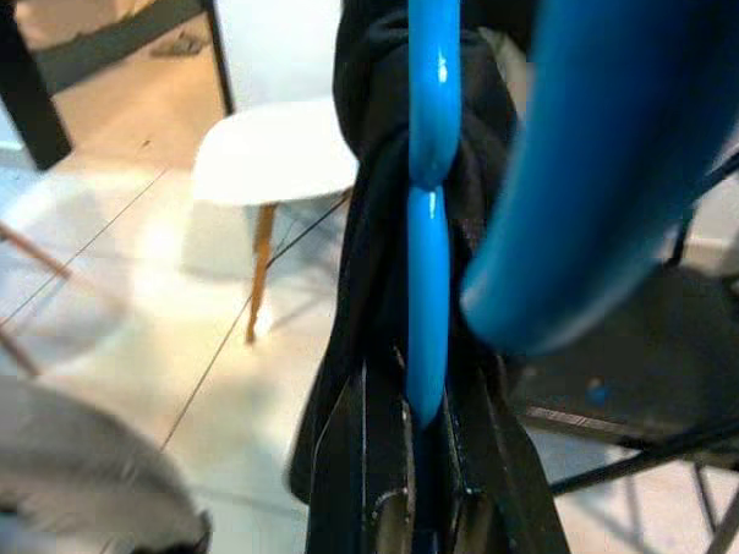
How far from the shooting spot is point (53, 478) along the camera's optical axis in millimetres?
398

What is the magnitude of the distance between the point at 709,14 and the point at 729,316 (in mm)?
892

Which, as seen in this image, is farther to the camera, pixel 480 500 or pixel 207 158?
pixel 207 158

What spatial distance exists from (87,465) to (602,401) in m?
0.57

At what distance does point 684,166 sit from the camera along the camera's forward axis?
62 millimetres

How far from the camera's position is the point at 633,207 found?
65 mm

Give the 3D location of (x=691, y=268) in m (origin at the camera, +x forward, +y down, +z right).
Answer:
(0.834, -0.015, 0.544)

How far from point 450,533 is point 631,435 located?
25.55 inches

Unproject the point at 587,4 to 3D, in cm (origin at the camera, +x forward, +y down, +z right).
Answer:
(6.0, -3.3, 2.7)

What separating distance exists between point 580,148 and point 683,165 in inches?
0.51

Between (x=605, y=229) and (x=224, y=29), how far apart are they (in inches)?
47.30

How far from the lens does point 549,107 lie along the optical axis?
0.06 meters

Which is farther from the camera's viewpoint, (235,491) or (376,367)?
(235,491)

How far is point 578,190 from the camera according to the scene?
6.6cm

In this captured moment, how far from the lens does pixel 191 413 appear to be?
0.98 m

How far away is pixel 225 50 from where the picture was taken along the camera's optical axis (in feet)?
3.63

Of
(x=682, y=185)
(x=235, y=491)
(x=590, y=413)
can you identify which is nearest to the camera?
(x=682, y=185)

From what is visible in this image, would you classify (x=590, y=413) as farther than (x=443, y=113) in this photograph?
Yes

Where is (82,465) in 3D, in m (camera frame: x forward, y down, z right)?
(0.418, 0.159, -0.242)

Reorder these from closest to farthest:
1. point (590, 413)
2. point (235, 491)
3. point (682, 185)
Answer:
point (682, 185) → point (590, 413) → point (235, 491)

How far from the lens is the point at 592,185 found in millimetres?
64

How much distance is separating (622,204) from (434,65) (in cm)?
3.2

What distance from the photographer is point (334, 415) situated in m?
0.07
